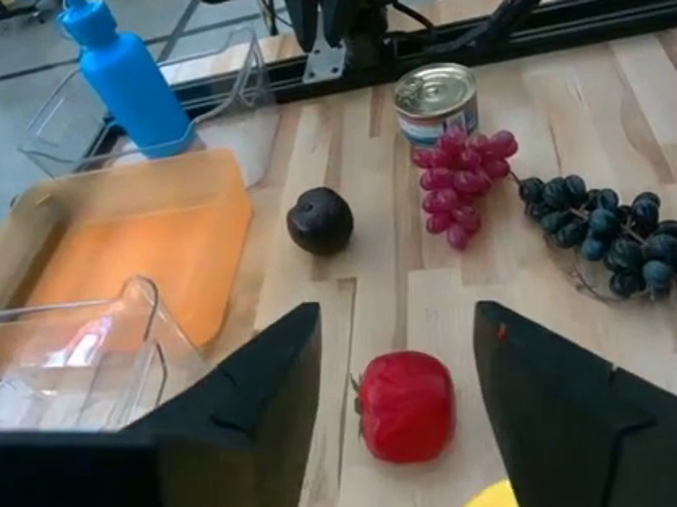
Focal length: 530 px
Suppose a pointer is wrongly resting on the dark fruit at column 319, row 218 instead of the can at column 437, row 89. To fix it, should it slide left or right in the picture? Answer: Right.
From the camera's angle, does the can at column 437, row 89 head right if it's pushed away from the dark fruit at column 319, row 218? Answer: Yes.
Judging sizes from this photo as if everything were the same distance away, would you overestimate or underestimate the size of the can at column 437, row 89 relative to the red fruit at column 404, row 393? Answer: Underestimate.
